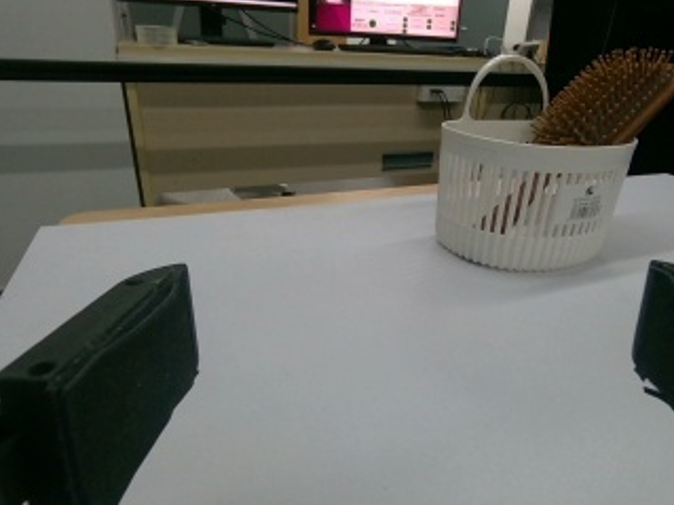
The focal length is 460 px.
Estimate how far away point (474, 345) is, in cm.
27.3
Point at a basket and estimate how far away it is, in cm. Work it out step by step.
Pixel: (525, 193)
Edge pixels: (442, 140), (616, 199)
Size in the image = √((616 - 442)² + (199 - 140)²) = 184 px
Physical size ≈ 14.3 cm
Depth = focal length × physical size / size in the image = 460 × 14.3 / 184 = 35.8 cm
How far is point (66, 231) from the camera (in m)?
0.395
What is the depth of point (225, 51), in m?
1.279
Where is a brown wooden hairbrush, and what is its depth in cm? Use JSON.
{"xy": [596, 115], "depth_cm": 38.0}
